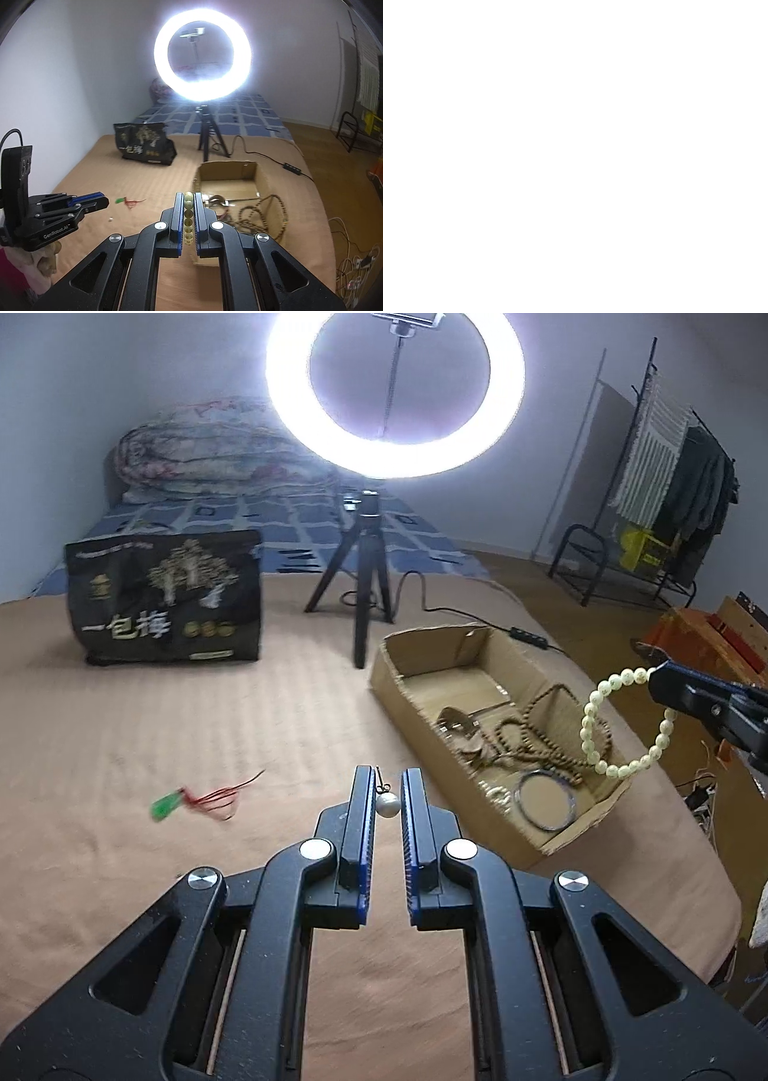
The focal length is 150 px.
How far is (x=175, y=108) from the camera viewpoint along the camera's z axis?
41.13 inches

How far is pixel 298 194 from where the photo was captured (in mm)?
329

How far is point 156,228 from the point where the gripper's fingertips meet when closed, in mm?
60

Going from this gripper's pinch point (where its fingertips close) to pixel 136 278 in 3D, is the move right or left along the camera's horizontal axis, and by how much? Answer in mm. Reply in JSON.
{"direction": "left", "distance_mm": 20}

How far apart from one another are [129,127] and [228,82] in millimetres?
359

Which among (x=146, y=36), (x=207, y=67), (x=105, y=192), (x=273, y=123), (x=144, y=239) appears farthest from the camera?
(x=146, y=36)

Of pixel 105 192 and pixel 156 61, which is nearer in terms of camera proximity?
pixel 156 61

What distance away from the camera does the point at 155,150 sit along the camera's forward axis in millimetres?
483

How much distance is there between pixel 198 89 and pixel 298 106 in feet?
5.36

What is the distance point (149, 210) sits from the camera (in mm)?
356

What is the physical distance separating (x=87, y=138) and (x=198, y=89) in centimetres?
62.4

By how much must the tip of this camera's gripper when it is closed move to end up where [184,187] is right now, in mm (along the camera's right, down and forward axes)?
(-13, 46, 283)

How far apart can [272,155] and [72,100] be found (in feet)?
2.99

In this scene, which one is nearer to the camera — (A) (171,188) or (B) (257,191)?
(B) (257,191)

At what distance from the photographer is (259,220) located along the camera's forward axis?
0.29m

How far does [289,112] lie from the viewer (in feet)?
4.55

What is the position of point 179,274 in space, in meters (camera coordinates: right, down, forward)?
(-0.017, 0.224, 0.220)

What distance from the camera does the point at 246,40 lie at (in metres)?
0.23

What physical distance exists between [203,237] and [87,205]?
0.533ft

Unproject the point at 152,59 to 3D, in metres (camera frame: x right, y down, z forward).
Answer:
(-0.330, -0.915, 1.106)

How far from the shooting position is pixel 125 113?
0.92 m

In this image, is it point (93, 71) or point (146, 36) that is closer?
point (93, 71)

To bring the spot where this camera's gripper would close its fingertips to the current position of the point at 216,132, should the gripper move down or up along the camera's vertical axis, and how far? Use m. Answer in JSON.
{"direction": "up", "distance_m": 0.119}

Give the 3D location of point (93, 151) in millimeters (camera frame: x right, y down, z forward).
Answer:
(-484, -34, 636)

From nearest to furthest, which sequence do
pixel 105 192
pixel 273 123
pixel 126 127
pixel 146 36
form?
pixel 105 192
pixel 126 127
pixel 273 123
pixel 146 36

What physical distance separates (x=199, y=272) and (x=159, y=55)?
533mm

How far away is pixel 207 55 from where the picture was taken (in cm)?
118.9
